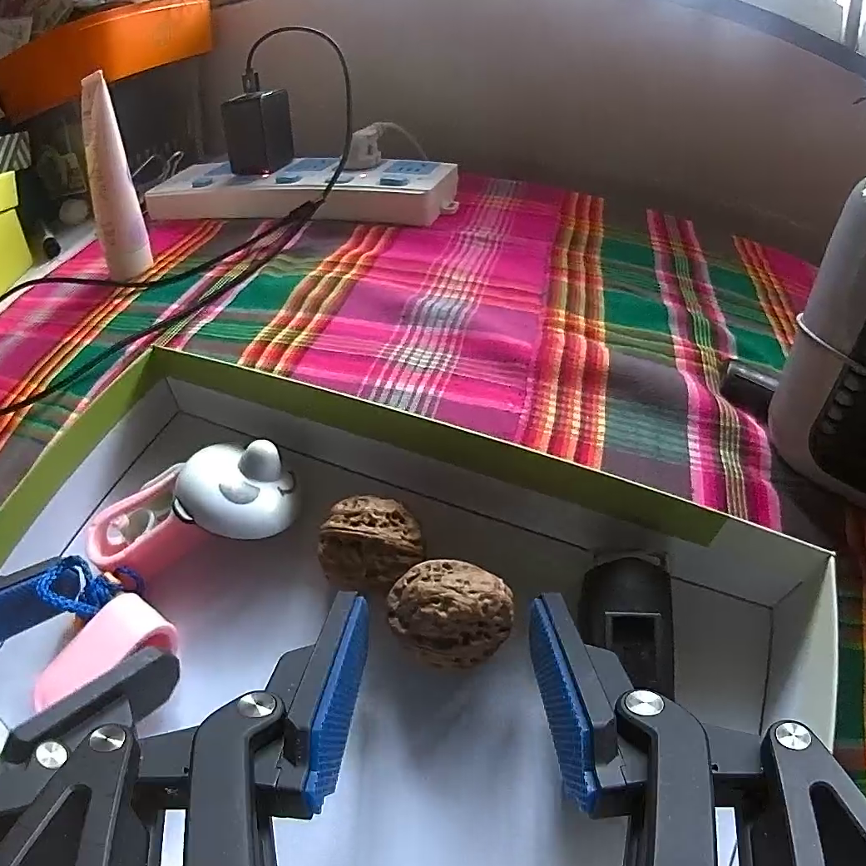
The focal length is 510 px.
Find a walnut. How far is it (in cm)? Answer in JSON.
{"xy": [449, 609], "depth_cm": 11.4}
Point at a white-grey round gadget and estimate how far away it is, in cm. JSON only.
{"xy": [232, 492], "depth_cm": 13.6}
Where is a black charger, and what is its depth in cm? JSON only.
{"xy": [260, 143], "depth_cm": 30.5}
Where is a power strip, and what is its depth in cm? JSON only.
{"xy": [394, 192], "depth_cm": 29.1}
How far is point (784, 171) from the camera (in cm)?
32.9
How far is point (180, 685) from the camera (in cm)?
12.5
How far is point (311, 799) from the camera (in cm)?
6.5
